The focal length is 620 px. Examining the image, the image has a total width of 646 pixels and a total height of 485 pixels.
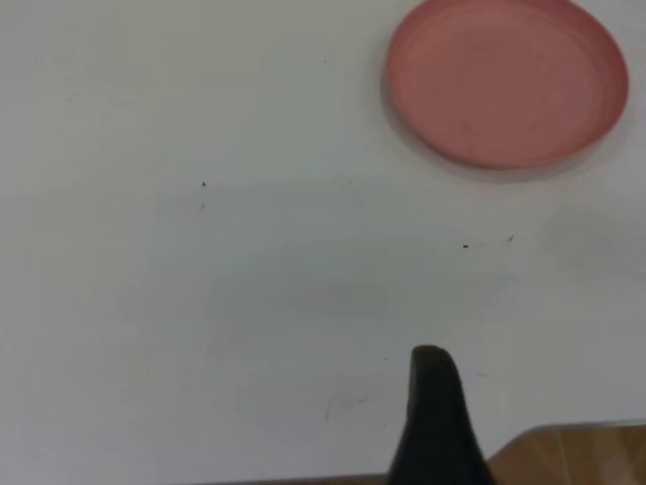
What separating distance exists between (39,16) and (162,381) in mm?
374

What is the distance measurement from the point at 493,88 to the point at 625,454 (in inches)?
11.90

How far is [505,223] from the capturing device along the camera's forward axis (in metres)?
0.474

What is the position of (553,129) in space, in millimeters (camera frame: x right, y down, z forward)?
(183, -98, 509)

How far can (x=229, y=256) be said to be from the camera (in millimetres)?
464

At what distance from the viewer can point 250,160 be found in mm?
503

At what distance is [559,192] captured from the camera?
486mm

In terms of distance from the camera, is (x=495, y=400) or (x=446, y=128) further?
(x=446, y=128)

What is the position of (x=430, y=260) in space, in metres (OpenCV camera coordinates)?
(0.075, 0.008, 0.461)

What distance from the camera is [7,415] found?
0.414 meters

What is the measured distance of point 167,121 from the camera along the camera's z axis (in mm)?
520

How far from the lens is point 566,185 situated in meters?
0.489

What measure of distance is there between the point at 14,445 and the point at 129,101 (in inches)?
11.20

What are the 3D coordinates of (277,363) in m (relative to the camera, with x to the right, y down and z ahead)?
(-0.036, 0.078, 0.427)

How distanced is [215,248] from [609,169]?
1.034ft

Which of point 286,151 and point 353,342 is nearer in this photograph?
point 353,342

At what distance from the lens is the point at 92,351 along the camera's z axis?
433 mm

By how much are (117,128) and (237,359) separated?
0.746ft

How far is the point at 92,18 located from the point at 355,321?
14.90 inches

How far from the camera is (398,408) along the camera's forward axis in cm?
41.3
